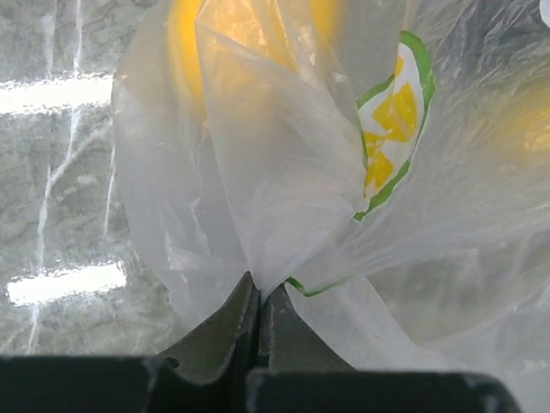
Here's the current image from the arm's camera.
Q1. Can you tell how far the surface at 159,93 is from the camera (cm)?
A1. 21.6 cm

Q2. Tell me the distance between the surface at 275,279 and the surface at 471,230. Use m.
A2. 0.179 m

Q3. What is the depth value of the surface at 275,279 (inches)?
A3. 5.5 in

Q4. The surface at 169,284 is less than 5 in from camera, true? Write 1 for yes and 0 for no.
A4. 0

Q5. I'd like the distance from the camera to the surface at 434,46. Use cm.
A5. 25.0 cm

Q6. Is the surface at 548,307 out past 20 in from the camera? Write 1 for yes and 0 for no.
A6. 0

